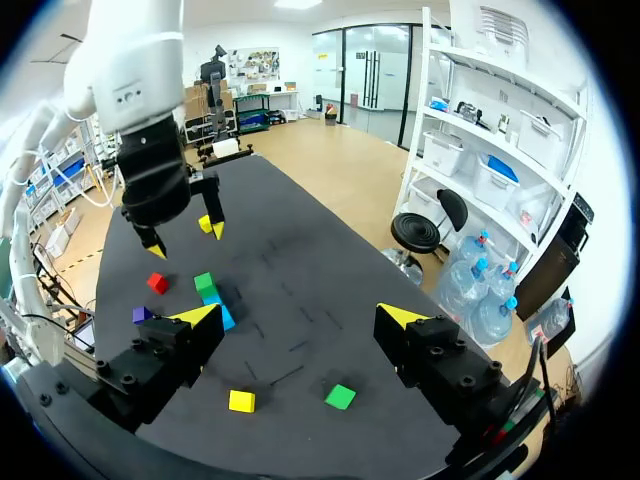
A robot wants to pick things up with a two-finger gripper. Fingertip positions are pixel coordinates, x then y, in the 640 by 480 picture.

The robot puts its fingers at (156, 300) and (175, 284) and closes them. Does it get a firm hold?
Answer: No

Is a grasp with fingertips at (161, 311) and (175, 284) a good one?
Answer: No

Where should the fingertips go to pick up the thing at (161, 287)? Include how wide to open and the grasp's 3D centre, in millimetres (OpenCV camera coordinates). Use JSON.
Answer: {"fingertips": [[160, 301], [161, 272]], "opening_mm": 77, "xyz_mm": [-309, 113, 360]}

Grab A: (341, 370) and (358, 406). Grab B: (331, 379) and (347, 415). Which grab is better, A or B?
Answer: B

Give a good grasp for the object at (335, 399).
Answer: [[323, 389], [354, 405]]

